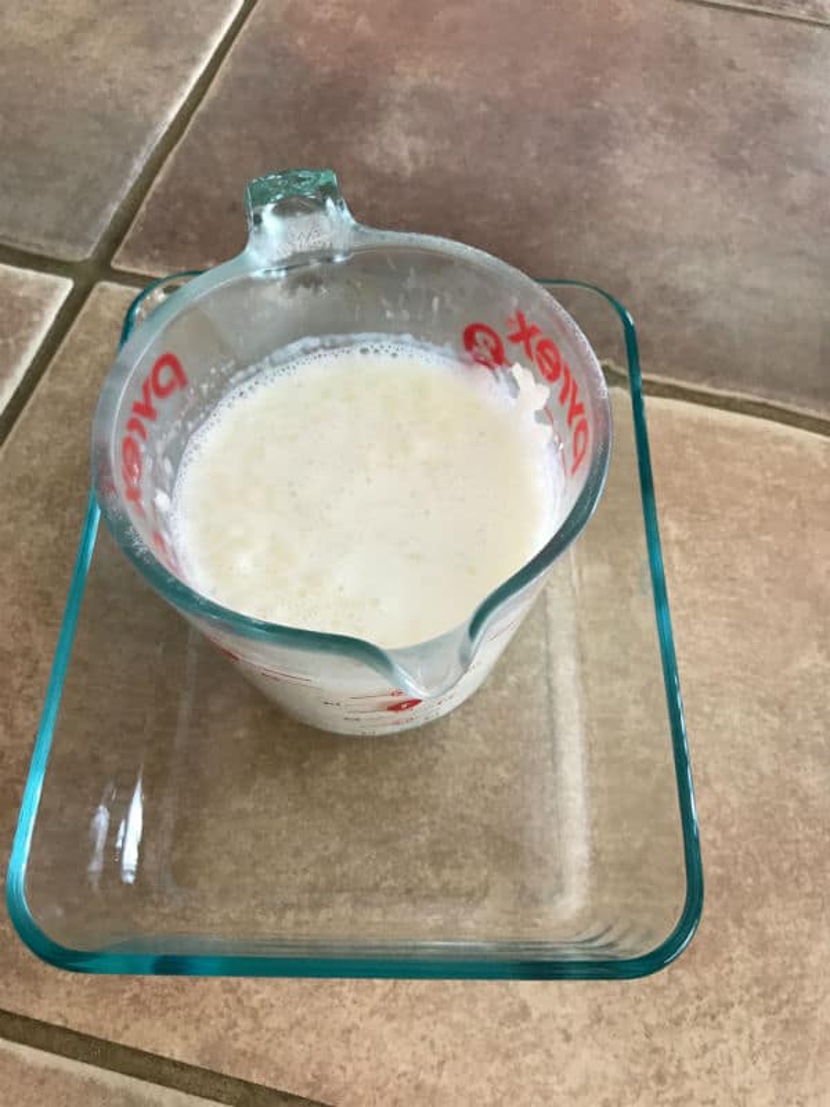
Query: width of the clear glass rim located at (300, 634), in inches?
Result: ~4.6 in
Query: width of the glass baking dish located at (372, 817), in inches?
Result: ~7.7 in
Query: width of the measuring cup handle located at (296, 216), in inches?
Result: ~1.0 in
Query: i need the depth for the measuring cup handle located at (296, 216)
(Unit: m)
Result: ~0.404 m
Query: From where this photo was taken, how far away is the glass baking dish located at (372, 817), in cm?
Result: ~41.2 cm
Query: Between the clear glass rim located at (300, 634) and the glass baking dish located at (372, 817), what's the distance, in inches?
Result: ~3.6 in
